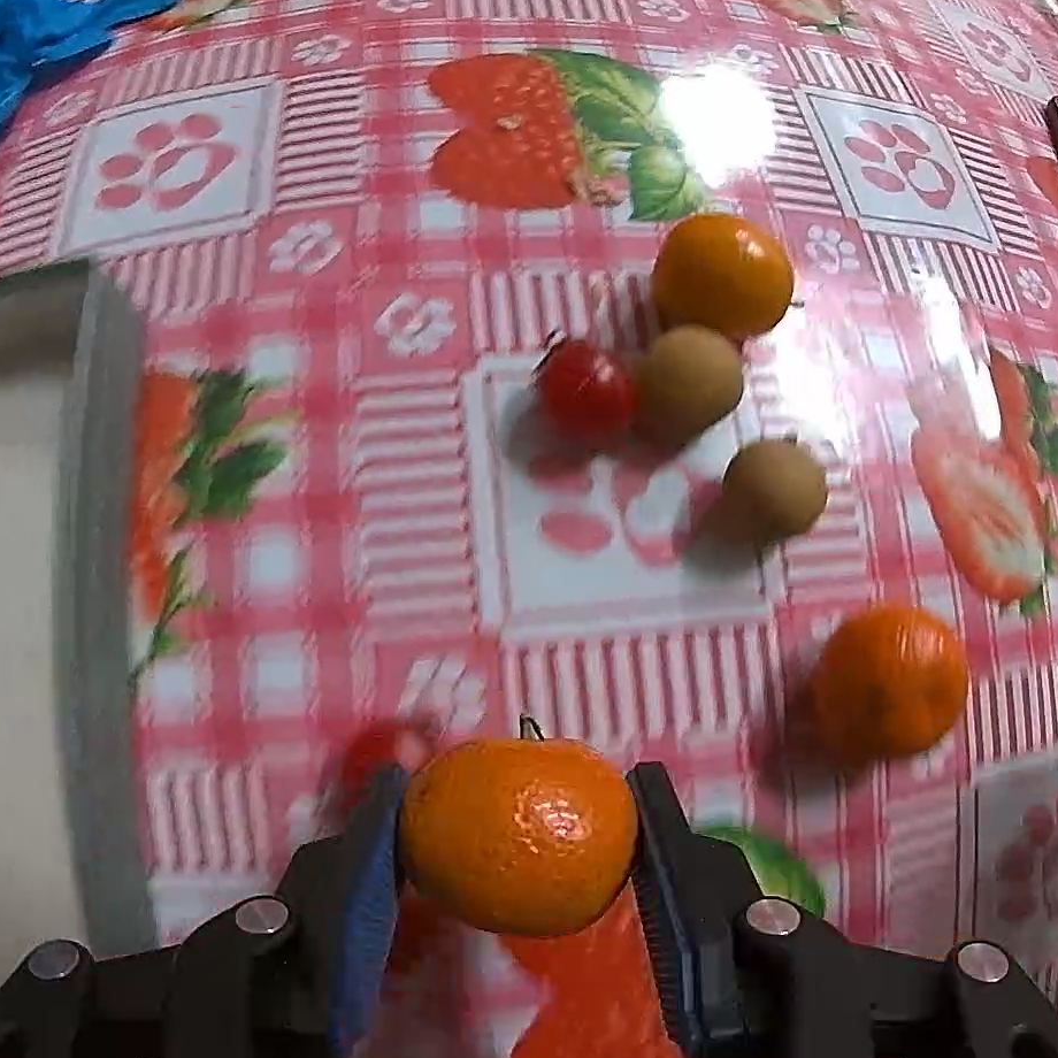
The cherry tomato and the tangerine: which of them is farther from the lens?
cherry tomato
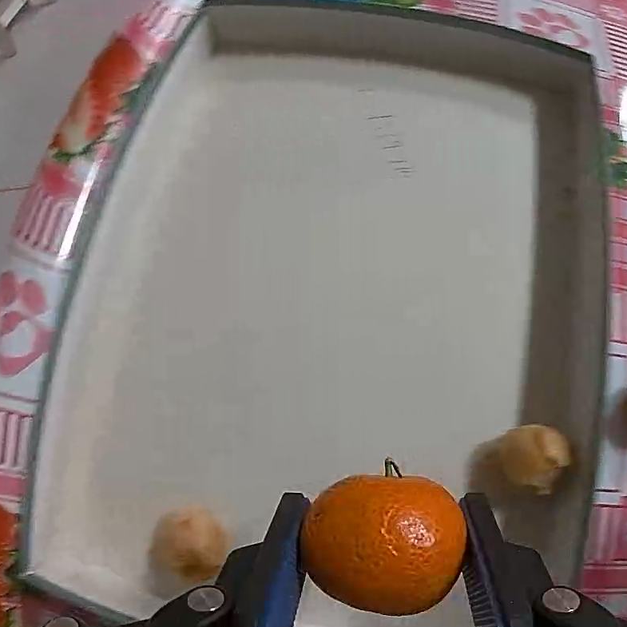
The firm mandarin and the white tray: which of them is farther from the lens?
white tray
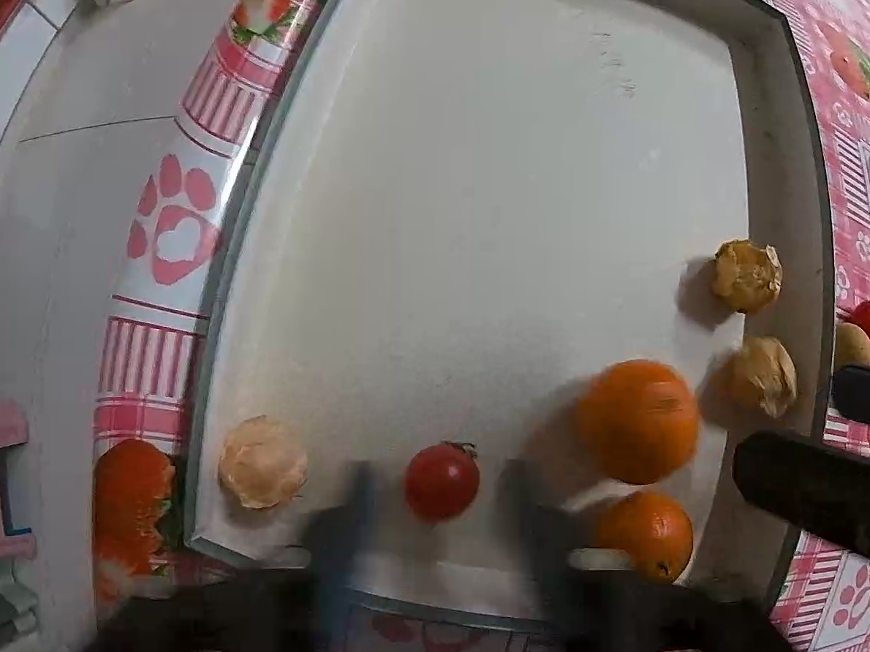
The cherry tomato and the white tray: which of them is farther from the lens?
white tray
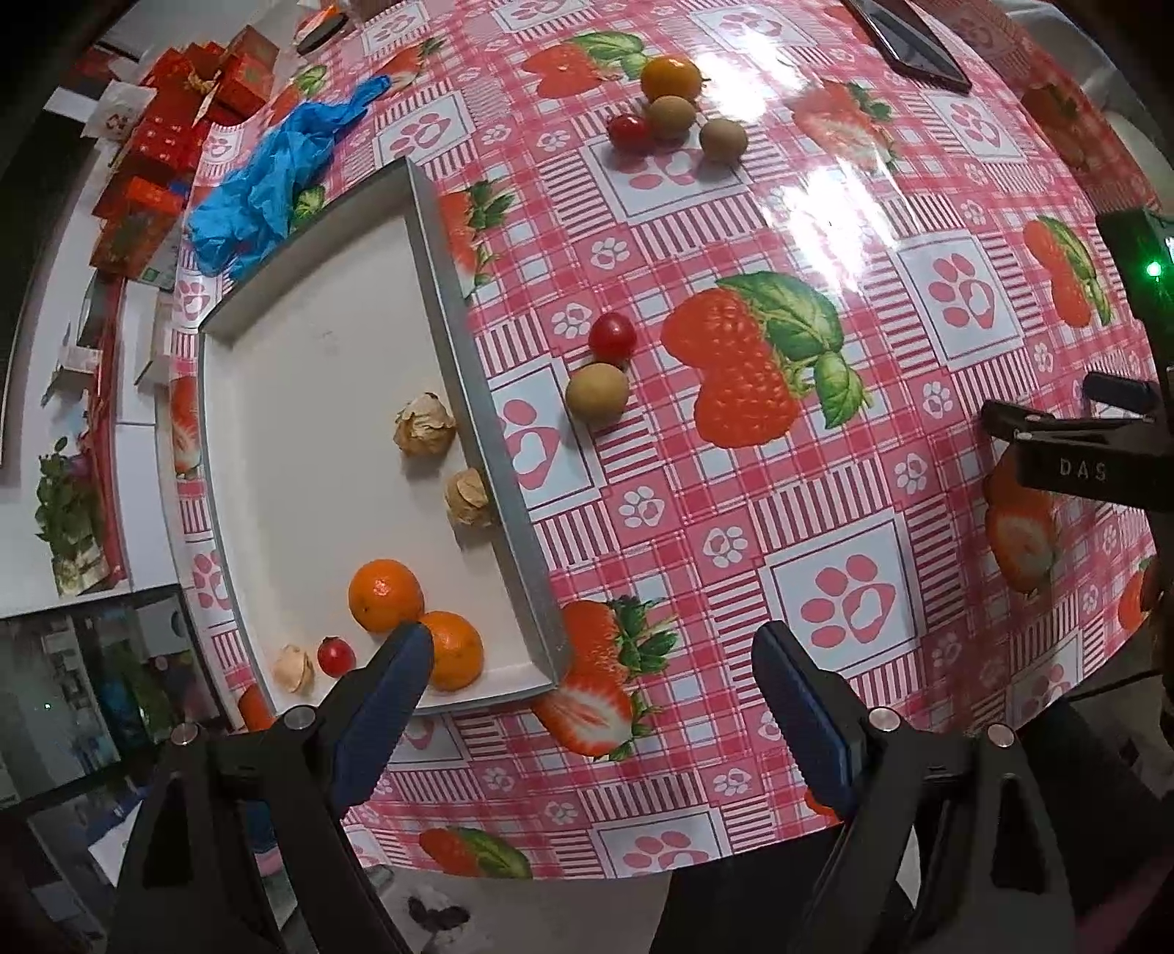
The longan and the cherry tomato: which of them is farther from the lens?
cherry tomato
